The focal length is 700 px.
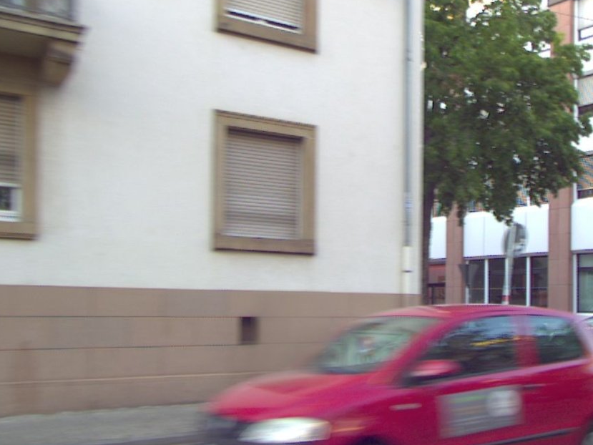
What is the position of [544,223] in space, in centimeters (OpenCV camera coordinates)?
(1118, 5, 3132)

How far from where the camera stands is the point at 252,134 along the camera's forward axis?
1152cm

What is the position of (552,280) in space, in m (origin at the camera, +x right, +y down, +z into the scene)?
(11.42, 2.47, 30.72)

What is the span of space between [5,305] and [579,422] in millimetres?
7241

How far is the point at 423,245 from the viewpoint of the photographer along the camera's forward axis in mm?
19926

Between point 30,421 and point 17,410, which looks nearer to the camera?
point 30,421

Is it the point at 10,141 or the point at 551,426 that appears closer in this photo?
the point at 551,426

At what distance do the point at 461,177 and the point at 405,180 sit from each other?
498 centimetres

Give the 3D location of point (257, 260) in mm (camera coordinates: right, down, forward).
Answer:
(-596, 577, 11122)

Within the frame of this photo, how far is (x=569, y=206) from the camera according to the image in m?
30.5

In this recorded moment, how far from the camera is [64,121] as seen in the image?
9.96m

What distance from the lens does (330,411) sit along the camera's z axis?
4888 mm

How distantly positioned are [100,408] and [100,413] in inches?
10.7

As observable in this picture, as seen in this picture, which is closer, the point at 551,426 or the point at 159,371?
the point at 551,426

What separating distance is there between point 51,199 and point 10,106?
1.29 metres

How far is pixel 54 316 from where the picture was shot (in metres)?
9.66

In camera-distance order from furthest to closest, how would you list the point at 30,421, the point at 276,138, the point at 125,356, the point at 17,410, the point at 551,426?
1. the point at 276,138
2. the point at 125,356
3. the point at 17,410
4. the point at 30,421
5. the point at 551,426

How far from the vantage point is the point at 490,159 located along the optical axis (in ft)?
57.4

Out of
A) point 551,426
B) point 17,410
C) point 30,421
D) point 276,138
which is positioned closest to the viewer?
point 551,426

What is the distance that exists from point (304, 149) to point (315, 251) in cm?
161

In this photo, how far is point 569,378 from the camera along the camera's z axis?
567 cm

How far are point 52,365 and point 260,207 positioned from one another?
3902 mm

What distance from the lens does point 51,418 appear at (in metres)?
8.69
